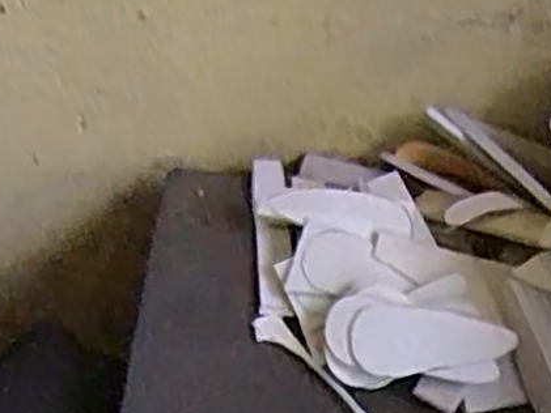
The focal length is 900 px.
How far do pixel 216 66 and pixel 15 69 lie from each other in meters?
0.11

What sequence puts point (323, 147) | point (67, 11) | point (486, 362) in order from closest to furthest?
point (486, 362), point (67, 11), point (323, 147)

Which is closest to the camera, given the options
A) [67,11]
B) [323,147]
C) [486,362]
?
[486,362]

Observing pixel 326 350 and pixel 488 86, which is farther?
pixel 488 86

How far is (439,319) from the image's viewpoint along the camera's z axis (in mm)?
403

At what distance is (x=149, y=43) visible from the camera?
18.07 inches

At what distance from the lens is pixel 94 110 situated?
0.49 m

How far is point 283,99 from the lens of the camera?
0.49m

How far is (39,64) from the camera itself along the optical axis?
472mm

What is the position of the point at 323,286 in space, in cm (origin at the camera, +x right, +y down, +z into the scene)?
(2.3, 3.8, 42.6)

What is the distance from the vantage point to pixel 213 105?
0.49 m

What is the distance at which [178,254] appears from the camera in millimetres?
449

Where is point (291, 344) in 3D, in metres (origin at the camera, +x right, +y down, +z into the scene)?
(0.007, 0.065, 0.422)

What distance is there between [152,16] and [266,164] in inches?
4.21

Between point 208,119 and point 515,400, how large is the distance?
21.7cm

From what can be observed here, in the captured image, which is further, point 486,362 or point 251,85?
point 251,85

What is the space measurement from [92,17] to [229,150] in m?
0.11

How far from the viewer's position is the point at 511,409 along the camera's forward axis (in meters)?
0.42

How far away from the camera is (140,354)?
0.41m

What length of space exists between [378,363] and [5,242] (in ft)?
0.93

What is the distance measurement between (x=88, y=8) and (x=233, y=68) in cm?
8.2

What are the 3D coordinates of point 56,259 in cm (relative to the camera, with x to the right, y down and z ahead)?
(-14.3, 3.5, 58.0)

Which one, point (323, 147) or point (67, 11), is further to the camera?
point (323, 147)
